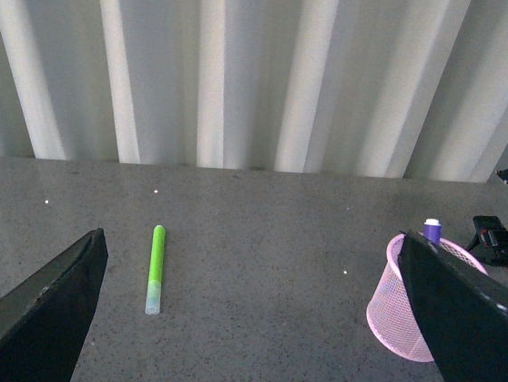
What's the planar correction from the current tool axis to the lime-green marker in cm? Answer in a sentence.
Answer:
Shift it 8.3 centimeters left and 25.8 centimeters down.
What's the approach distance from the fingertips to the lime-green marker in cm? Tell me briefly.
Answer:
About 24.3 centimeters along the axis.
